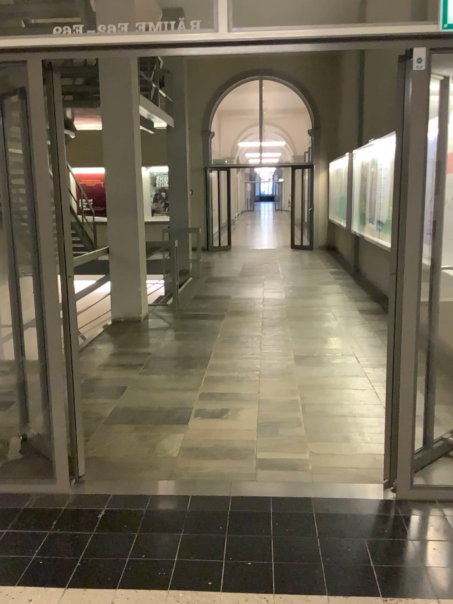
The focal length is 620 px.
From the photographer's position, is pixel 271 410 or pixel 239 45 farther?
pixel 271 410

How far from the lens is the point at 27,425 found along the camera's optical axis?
12.5 feet

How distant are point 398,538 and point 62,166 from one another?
2332 millimetres

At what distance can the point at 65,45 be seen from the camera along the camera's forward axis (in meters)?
2.78

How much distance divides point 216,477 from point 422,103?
6.97 feet

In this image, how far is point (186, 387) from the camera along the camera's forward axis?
189 inches

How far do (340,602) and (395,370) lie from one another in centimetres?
112

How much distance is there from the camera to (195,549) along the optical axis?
2.63m

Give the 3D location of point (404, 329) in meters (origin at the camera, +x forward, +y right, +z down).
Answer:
(2.92, 0.84, 0.13)

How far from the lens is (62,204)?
10.1 feet

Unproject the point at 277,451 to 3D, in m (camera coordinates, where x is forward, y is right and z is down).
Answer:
(3.63, 0.30, 0.88)

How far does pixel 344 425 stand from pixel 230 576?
1750 mm

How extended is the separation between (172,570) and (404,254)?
1.71 m

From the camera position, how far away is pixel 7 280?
3.63 metres

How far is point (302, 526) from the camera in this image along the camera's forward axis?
2.79 meters

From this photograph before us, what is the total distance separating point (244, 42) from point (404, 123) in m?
0.80

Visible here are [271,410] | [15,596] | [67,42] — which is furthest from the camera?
[271,410]

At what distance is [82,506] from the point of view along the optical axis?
9.89 ft

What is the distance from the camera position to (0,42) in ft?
9.13

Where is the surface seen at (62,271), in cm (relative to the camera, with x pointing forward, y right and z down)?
(310, -83, -15)

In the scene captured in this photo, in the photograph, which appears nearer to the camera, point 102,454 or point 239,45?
point 239,45

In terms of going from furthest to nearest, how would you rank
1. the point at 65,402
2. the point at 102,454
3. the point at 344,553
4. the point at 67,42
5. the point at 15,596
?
the point at 102,454 > the point at 65,402 > the point at 67,42 > the point at 344,553 > the point at 15,596

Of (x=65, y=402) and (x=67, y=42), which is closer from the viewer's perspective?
(x=67, y=42)
